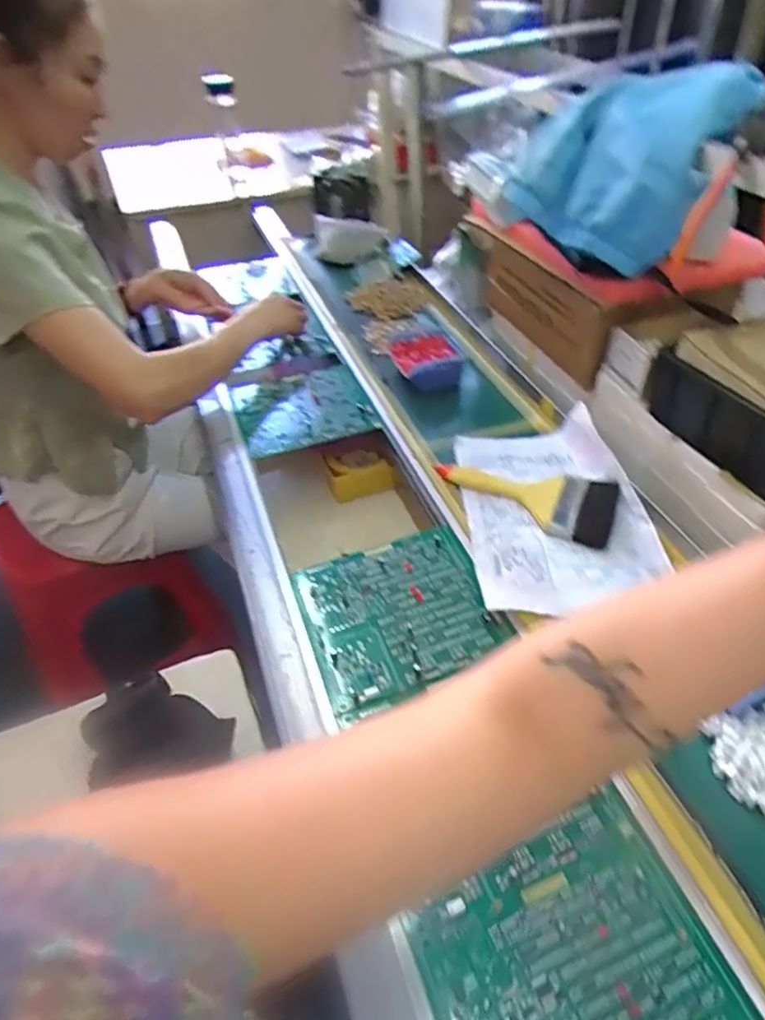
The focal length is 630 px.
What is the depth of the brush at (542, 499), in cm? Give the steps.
Edge pixels: (436, 472), (619, 496)
Real span across the line of sight ≈ 21.9 cm
Span in the image = sqrt((619 - 436)^2 + (496 - 472)^2) = 185 px
Depth = focal length * real span / span in the image = 630 * 21.9 / 185 = 74.6 cm
